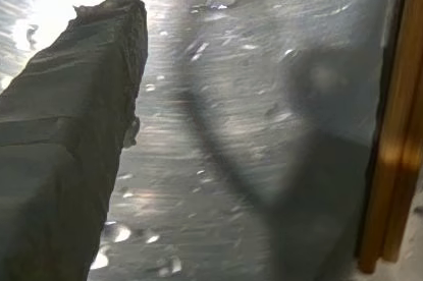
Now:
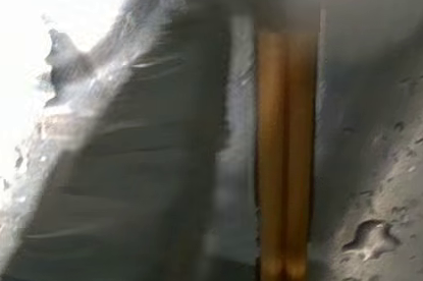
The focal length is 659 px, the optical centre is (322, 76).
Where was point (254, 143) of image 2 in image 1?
[386, 6]
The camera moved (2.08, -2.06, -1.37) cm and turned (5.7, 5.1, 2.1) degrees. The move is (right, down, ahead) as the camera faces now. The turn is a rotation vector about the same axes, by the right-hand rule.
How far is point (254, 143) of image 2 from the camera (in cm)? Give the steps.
Match in image 1: (386, 6)
Lens distortion: small
With the camera's turn undone = (386, 6) rotated by (-5.7, -5.1, -2.1) degrees = (326, 71)
Disparity in x = 326 - 254 = 72 px
Pixels from centre = 326 - 322 = 4 px
Depth = (focal length * move right - pixels from centre * move ahead) / disparity = (659 * 2.08 - 4 * (-1.37)) / 72 = (1370.72 - (-5.48)) / 72 = 1376.2 / 72 = 19.1 cm
